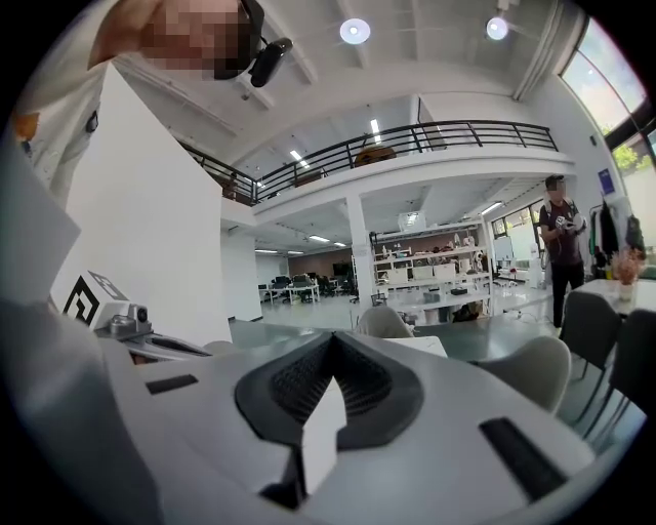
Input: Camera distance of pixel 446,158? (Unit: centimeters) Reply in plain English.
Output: The camera sees pixel 446,158 at a depth of 187.2 centimeters.
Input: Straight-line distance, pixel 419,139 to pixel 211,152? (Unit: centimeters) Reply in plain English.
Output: From pixel 419,139 to pixel 211,152 it is 701.9 centimeters.
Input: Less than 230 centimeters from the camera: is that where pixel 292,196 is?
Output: No.
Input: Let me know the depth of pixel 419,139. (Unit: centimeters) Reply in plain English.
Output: The camera sees pixel 419,139 at a depth of 221.2 centimeters.
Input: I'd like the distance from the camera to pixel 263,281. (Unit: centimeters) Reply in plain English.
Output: From where the picture was taken, pixel 263,281 is about 600.1 centimeters away.
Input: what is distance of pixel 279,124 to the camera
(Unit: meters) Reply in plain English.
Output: Pixel 279,124 sits 3.487 meters from the camera.
